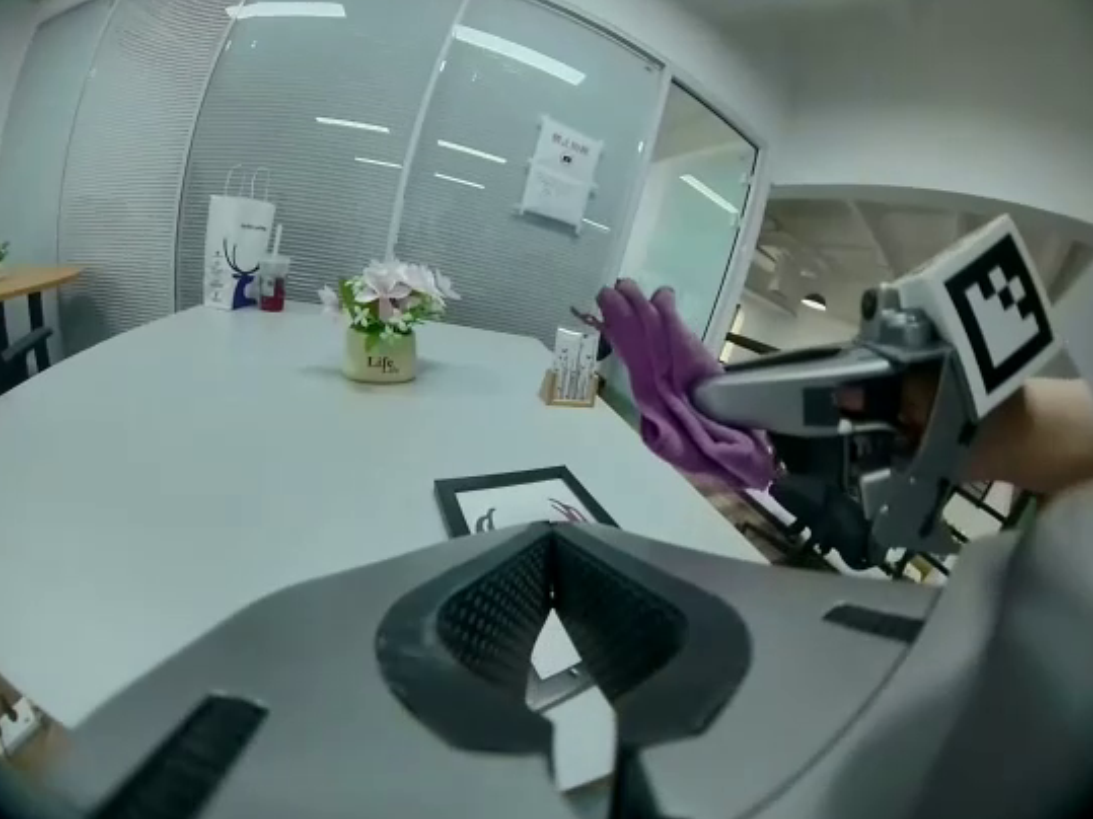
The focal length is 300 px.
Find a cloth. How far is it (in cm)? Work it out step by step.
Location: (670, 384)
Edge pixels: (641, 419), (721, 366)
Span in the image = sqrt((721 - 641)^2 + (419 - 366)^2) = 96 px
Physical span ≈ 5.7 cm
Depth = focal length * physical span / span in the image = 300 * 5.7 / 96 = 17.8 cm
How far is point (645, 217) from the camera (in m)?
2.23
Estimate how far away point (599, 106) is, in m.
1.29
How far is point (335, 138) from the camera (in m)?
0.99
